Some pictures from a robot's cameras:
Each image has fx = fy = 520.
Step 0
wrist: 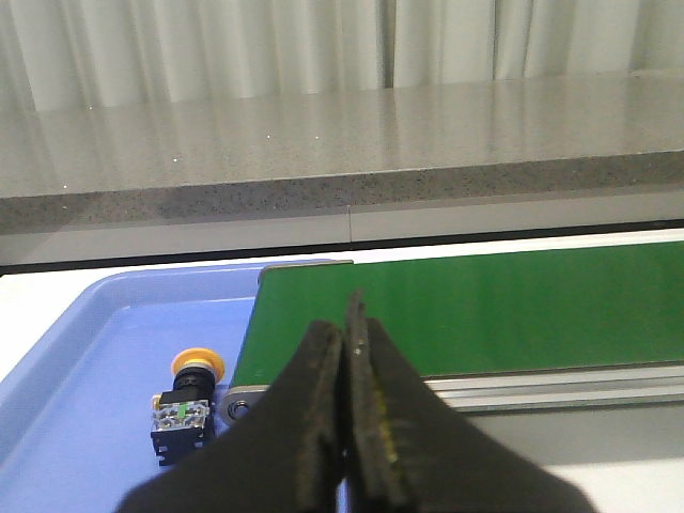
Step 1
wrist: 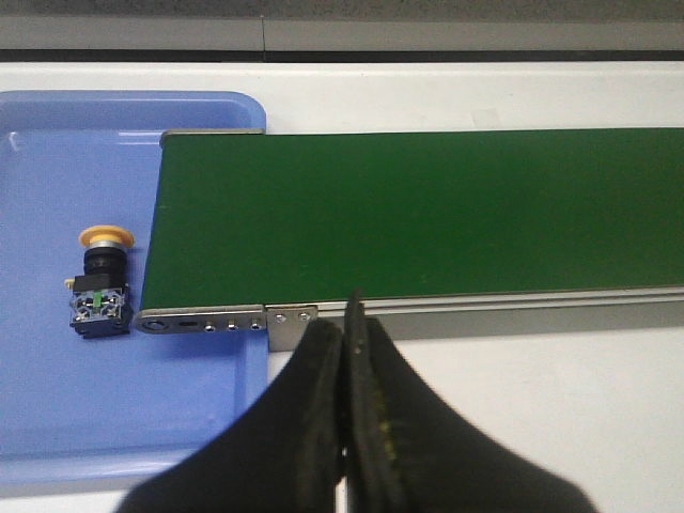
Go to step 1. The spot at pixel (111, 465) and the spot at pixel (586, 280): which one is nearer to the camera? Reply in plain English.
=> Pretty sure it's the spot at pixel (111, 465).
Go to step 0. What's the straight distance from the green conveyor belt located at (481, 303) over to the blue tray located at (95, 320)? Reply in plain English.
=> They're about 35.4cm apart.
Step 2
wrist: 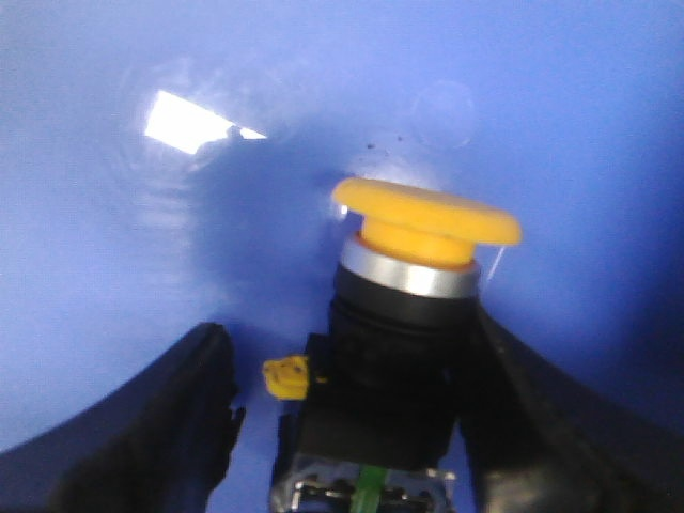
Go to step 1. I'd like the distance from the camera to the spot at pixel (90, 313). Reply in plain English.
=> I'd estimate 36.0cm.
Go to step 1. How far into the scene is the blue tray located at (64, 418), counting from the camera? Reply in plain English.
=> 34.7cm from the camera.
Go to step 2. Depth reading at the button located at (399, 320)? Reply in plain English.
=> That's 10.3cm.
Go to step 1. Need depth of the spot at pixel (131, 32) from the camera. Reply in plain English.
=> Somewhere near 52.8cm.
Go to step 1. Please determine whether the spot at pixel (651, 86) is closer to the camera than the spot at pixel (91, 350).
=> No.
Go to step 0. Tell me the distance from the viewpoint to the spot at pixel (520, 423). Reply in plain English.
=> Approximately 31.1cm.
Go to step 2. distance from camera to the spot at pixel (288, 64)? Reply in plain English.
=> Close to 12.3cm.
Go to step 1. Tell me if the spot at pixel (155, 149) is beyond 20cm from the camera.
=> Yes.
